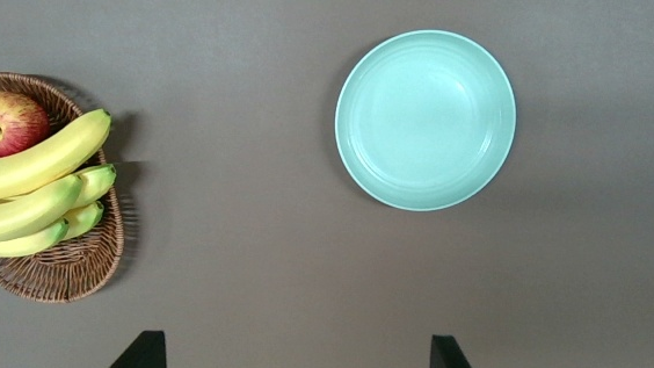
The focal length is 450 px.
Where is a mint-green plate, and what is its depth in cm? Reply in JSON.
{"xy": [424, 109], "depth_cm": 50.9}
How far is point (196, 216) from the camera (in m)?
0.558
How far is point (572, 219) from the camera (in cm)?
54.1
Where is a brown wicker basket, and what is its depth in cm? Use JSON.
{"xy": [64, 273], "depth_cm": 56.9}
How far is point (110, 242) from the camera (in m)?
0.548
